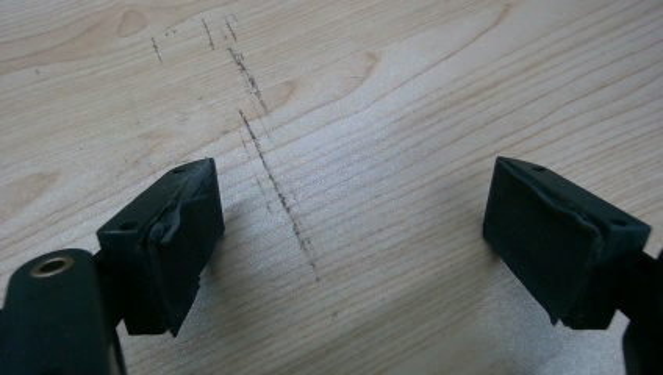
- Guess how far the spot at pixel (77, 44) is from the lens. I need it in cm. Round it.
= 13
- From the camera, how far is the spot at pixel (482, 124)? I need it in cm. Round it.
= 12
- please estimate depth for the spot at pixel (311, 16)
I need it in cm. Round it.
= 14
